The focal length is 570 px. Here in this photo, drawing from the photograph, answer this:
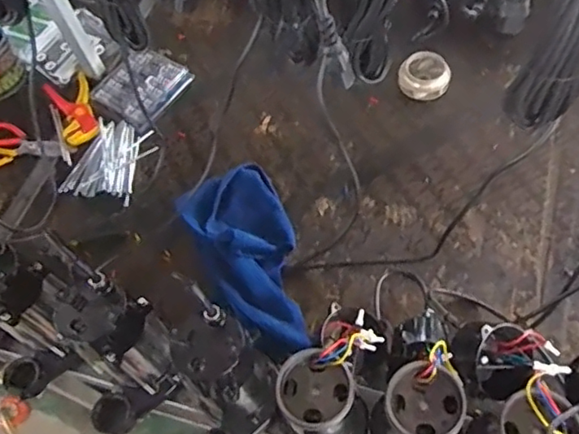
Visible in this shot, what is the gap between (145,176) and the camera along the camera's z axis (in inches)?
41.97

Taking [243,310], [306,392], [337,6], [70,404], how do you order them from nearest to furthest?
[337,6] < [306,392] < [243,310] < [70,404]

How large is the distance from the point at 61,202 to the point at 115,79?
10.77 inches

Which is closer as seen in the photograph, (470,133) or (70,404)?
(470,133)

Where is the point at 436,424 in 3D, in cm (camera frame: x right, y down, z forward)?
(16.8, 23.8, 64.7)

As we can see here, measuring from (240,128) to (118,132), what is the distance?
0.752 feet

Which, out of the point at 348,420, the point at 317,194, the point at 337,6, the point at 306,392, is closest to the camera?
the point at 337,6

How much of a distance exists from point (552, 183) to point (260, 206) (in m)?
0.51

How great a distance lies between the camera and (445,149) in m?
1.02

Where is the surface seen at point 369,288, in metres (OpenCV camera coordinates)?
(0.129, 0.116, 0.919)

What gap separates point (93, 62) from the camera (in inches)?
46.06

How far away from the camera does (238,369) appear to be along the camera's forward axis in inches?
25.87

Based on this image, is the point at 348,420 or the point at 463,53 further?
the point at 463,53

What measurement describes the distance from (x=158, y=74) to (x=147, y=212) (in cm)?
30.4

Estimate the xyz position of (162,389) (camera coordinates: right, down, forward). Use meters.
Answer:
(-0.184, 0.250, 0.839)

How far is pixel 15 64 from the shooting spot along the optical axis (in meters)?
1.16

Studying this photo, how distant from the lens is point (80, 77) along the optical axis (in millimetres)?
1156

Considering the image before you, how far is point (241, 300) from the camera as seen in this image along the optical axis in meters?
0.88

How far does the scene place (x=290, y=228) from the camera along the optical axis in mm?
956

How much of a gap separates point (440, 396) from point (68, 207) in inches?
28.51

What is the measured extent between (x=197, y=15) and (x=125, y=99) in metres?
0.26

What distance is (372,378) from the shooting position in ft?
2.56

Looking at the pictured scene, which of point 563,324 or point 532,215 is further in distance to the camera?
point 532,215
